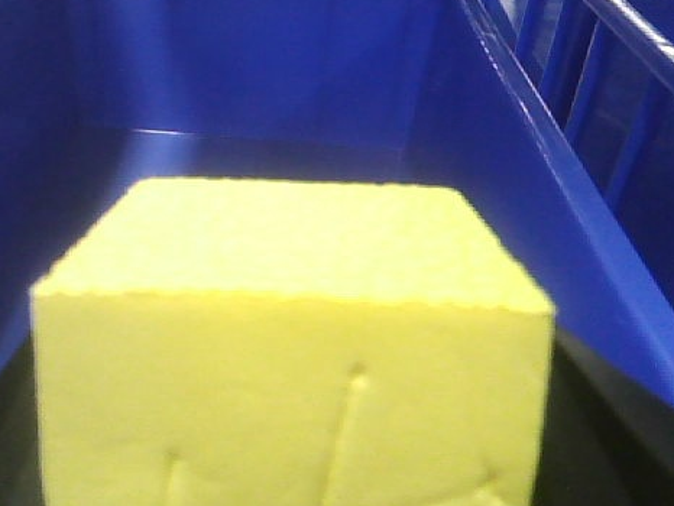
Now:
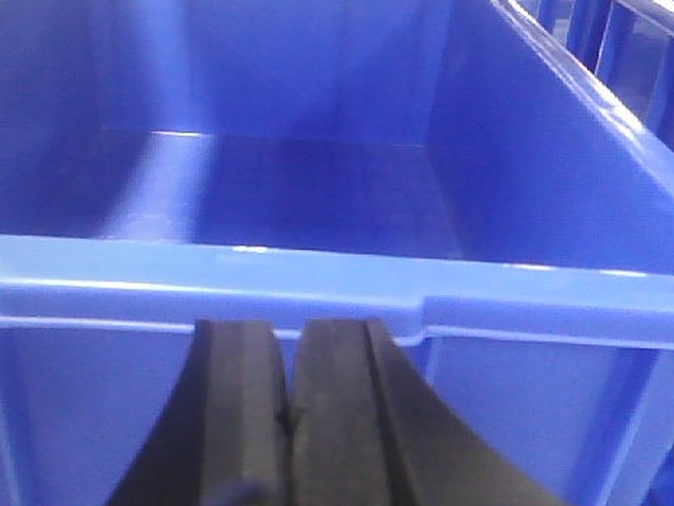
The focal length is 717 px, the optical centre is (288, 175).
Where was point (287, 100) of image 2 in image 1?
[268, 102]
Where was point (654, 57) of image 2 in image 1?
[636, 85]
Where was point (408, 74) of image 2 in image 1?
[391, 80]
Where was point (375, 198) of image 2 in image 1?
hidden
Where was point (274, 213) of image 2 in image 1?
hidden
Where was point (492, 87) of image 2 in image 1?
[471, 121]
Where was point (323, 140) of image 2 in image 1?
[304, 142]
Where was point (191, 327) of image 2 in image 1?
hidden
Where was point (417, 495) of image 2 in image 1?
on the gripper
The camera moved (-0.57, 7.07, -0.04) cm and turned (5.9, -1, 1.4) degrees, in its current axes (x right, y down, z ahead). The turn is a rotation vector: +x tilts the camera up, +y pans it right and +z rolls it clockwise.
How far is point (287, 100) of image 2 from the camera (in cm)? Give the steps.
Same point in image 1: (268, 102)
Lens distortion: small
Corrected for the turn = (268, 102) rotated by (-5.9, 1, -1.4) degrees = (280, 176)
Parallax in y = 176 − 100 = 76 px
Pixels from centre = 176 − 175 = 1 px
Depth = (focal length × move down − pixels from centre × move ahead) ÷ parallax = (717 × 7.07 − 1 × (-0.04)) ÷ 76 = (5069.19 − (-0.04)) ÷ 76 = 5069.23 ÷ 76 = 66.7 cm
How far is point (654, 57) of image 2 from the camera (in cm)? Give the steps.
Same point in image 1: (636, 85)
Lens distortion: small
Corrected for the turn = (636, 85) rotated by (-5.9, 1, -1.4) degrees = (647, 150)
Parallax in y = 150 − 57 = 93 px
Pixels from centre = 150 − 175 = -25 px
Depth = (focal length × move down − pixels from centre × move ahead) ÷ parallax = (717 × 7.07 − (-25) × (-0.04)) ÷ 93 = (5069.19 − 1) ÷ 93 = 5068.19 ÷ 93 = 54.5 cm
